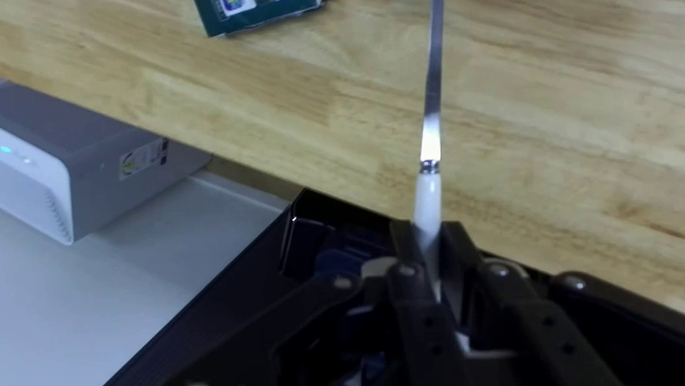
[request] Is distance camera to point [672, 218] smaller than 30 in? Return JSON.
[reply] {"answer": true}
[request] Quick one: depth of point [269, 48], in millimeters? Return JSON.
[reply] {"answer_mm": 404}
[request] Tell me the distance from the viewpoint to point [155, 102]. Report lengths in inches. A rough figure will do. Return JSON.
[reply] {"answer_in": 19}
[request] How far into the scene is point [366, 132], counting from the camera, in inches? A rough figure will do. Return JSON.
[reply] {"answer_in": 16}
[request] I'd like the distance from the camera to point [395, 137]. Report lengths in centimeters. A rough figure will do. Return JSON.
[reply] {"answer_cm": 39}
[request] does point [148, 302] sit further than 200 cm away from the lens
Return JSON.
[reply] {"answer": false}
